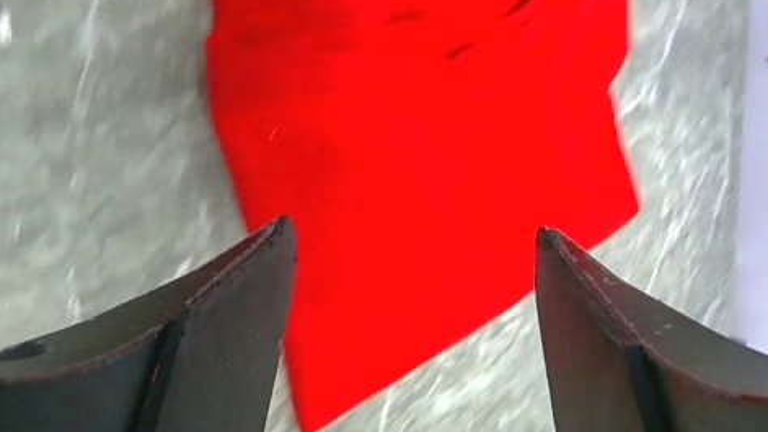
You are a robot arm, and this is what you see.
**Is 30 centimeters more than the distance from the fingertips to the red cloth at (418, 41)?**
yes

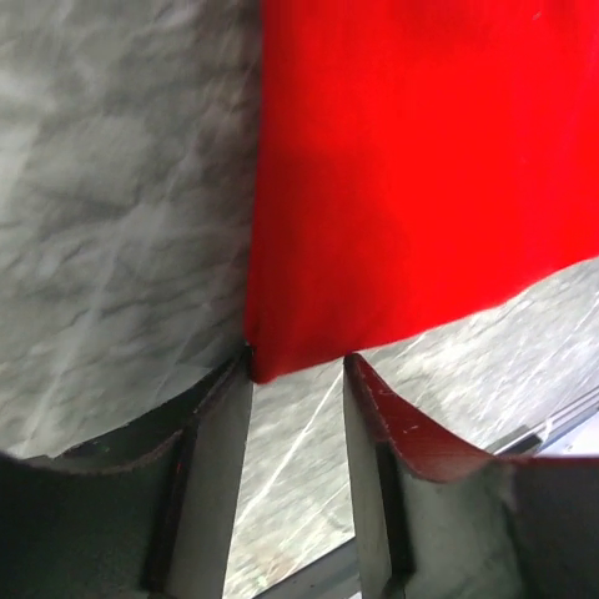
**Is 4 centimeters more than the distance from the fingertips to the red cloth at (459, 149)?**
no

